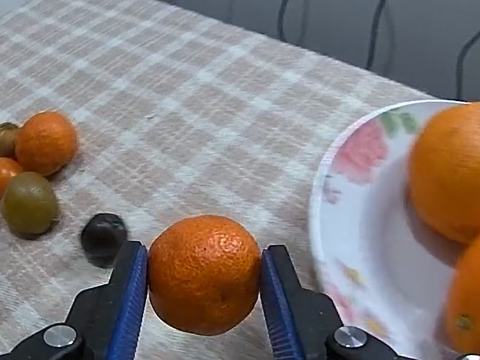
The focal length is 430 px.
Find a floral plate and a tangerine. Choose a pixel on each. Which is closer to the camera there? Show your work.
Floral plate: at (361, 264), depth ≈ 17.0 cm
Tangerine: at (202, 274), depth ≈ 11.2 cm
Compare the depths: 11.2 < 17.0
Closer to the camera: tangerine
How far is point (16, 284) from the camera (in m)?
0.193
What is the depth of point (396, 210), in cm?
20.2
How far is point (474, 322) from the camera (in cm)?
11.8
